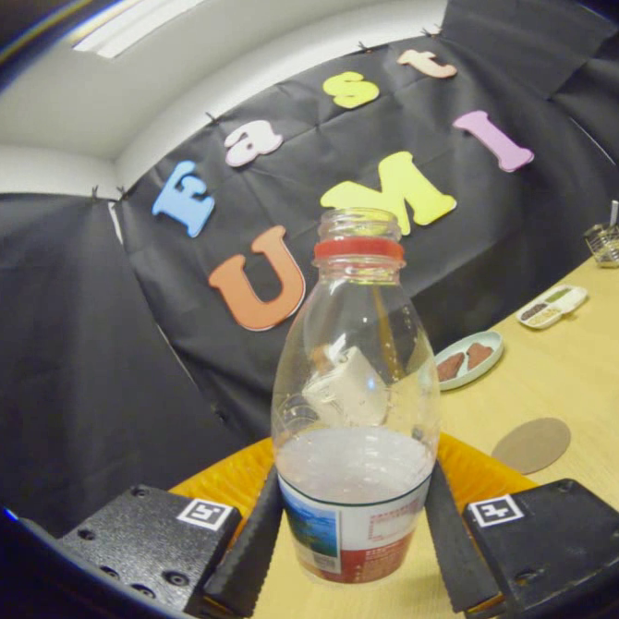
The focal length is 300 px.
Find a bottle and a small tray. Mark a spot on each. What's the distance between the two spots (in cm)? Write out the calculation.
Bottle: pixel (354, 412), depth ≈ 8.6 cm
Small tray: pixel (563, 297), depth ≈ 59.1 cm
Difference in the image plane ≈ 50.4 cm
Depth difference = 59.1 - 8.6 = 50.5 cm
Straight-line distance = √(difference in the image plane² + depth difference²) = √(50.4² + 50.5²) = 71.3 cm
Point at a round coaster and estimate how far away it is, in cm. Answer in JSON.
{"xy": [534, 444], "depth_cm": 27.8}
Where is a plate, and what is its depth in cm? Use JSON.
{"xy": [489, 338], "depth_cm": 62.7}
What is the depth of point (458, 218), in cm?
80.1
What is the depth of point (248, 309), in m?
0.92
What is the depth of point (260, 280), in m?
0.91
